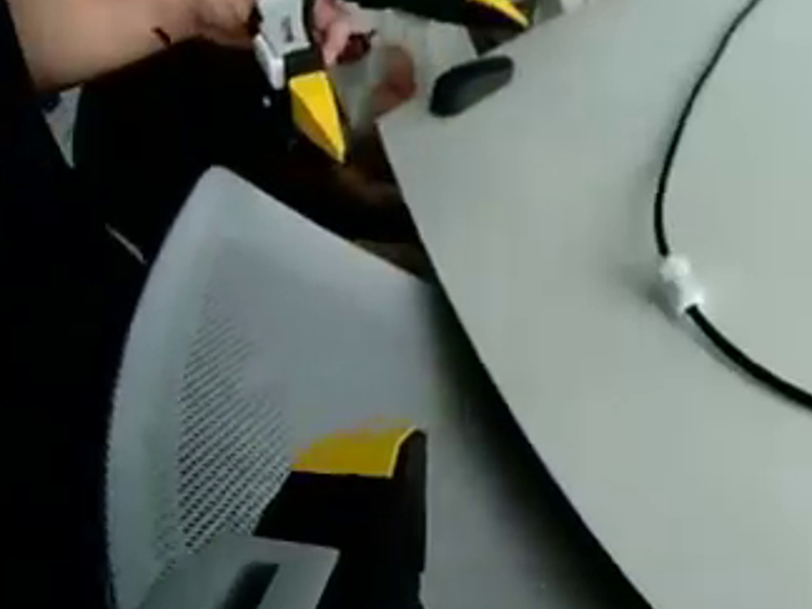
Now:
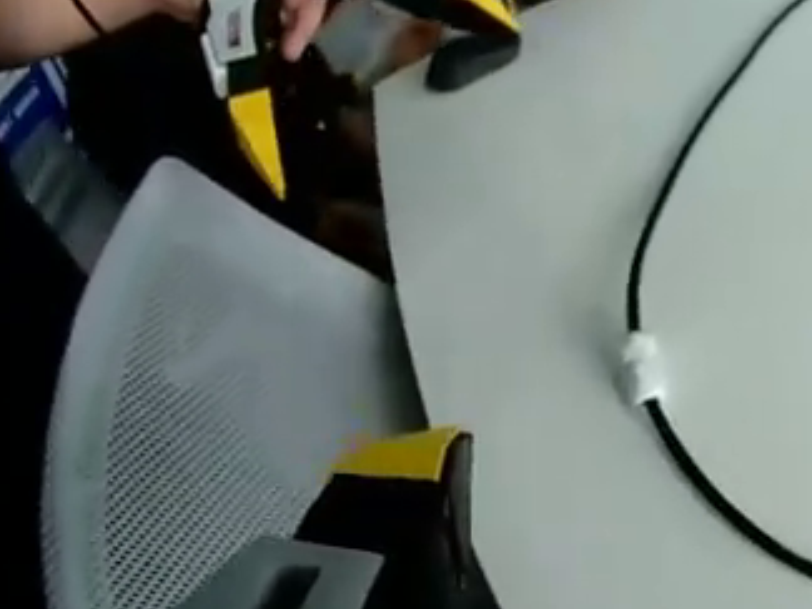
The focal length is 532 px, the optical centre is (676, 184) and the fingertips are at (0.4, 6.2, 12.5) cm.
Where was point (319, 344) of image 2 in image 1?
[373, 330]
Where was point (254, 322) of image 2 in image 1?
[311, 311]
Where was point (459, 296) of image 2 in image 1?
[501, 269]
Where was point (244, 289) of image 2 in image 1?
[298, 284]
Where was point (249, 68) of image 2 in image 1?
[304, 58]
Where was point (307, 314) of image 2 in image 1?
[357, 306]
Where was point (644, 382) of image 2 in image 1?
[684, 292]
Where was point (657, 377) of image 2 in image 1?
[694, 287]
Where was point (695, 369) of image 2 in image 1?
[727, 294]
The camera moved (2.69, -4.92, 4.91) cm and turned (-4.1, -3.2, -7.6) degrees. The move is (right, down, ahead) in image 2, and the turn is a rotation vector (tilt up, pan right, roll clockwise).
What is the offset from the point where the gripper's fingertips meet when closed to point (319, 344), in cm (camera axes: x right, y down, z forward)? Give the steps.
Match in image 1: (373, 330)
Lens distortion: too large to triangulate
Depth by eye ~ 25.2 cm
Right of the camera ~ -21.1 cm
Down from the camera ~ 9.5 cm
From the fingertips = (right, down, depth) - fingertips = (-21.1, 9.5, 25.2) - (0.4, 6.2, 12.5) = (-21.5, 3.3, 12.7) cm
Between the fingers? no
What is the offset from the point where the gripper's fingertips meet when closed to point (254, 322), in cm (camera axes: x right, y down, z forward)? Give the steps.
Match in image 1: (311, 311)
Lens distortion: too large to triangulate
Depth by eye ~ 21.8 cm
Right of the camera ~ -23.4 cm
Down from the camera ~ 7.7 cm
From the fingertips = (right, down, depth) - fingertips = (-23.4, 7.7, 21.8) - (0.4, 6.2, 12.5) = (-23.8, 1.5, 9.3) cm
Between the fingers? no
